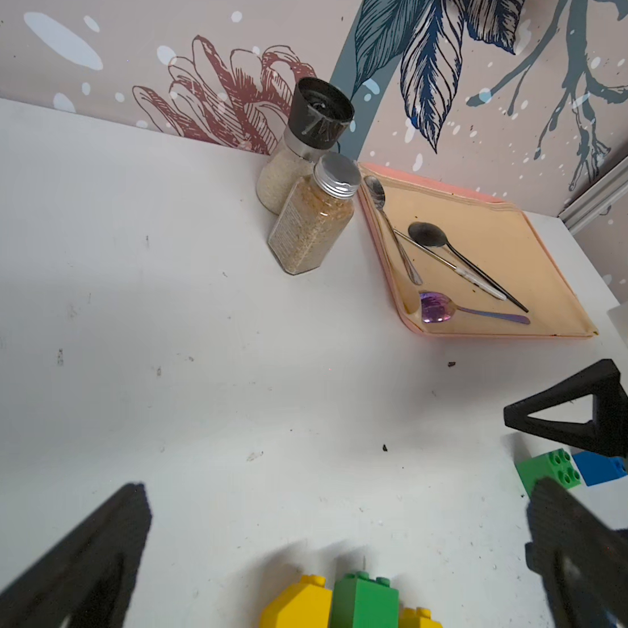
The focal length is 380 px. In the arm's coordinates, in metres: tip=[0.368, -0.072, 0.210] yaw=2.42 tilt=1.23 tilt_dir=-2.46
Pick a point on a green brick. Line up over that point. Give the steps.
Green brick: at (364, 601)
Where the gripper would land: (191, 580)
Gap right in the picture ≈ 0.100 m
Gap up in the picture ≈ -0.008 m
Picture right, in the arm's axes = (cos(yaw), sin(yaw)) = (cos(2.42), sin(2.42)) = (-0.751, 0.661)
Picture up, in the arm's axes = (-sin(yaw), cos(yaw)) = (-0.661, -0.751)
Move = gap right · picture right + gap up · picture up = 0.100 · (-0.751, 0.661) + (-0.008) · (-0.661, -0.751) = (-0.070, 0.072) m
Target = tip + move = (0.368, -0.072) + (-0.070, 0.072) = (0.298, 0.000) m
Length of the move = √((-0.070)² + 0.072²) = 0.100 m
Already lined up (within 0.02 m)? 0.100 ≥ 0.02, so no
